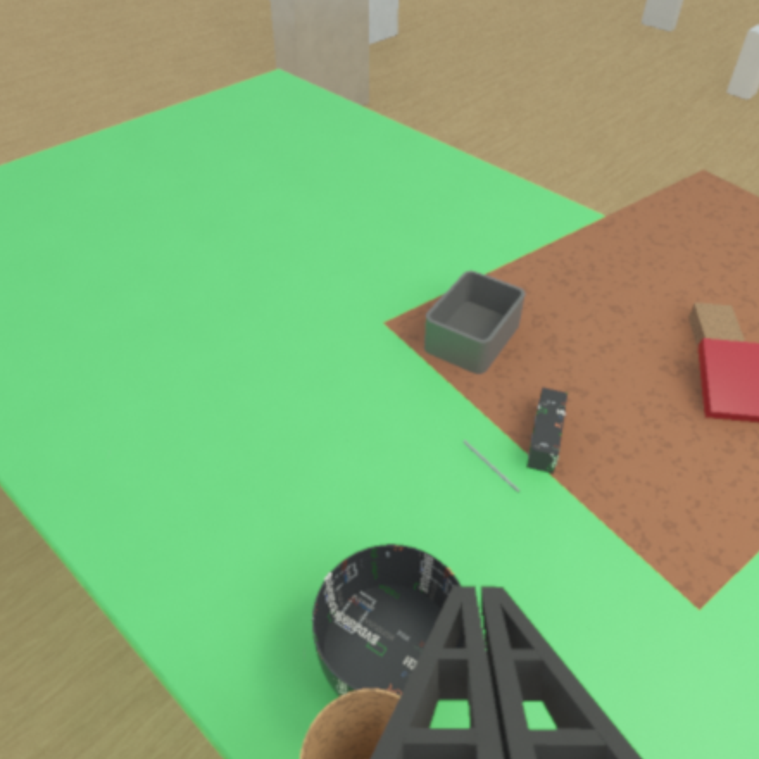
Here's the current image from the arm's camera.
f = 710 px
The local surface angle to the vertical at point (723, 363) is 71 deg.
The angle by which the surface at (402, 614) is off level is 0 deg.
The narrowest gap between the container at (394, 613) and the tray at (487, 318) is 0.25m.
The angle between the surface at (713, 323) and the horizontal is 0 deg.
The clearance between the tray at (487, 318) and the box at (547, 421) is 0.07m.
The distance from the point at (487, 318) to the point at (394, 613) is 0.37m.
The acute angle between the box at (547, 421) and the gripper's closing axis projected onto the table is 76 deg.
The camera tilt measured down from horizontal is 46 deg.
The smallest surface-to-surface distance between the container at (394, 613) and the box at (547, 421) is 0.16m.
